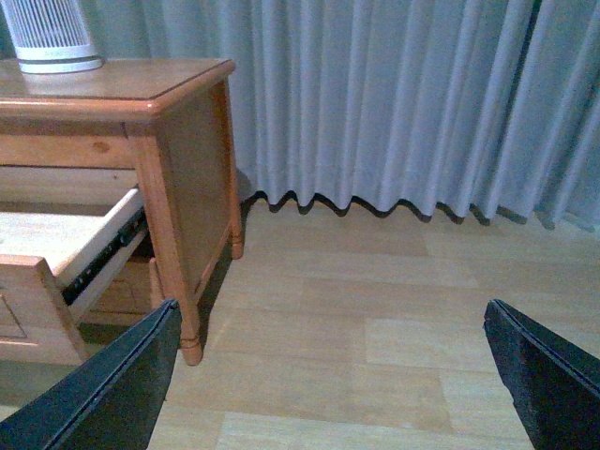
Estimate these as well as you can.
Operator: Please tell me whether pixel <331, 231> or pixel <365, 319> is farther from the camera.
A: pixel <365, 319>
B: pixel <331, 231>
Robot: B
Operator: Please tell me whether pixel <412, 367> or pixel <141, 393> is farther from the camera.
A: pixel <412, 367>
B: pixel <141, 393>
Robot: A
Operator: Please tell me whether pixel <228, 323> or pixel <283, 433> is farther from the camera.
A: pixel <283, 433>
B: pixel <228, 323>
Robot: B
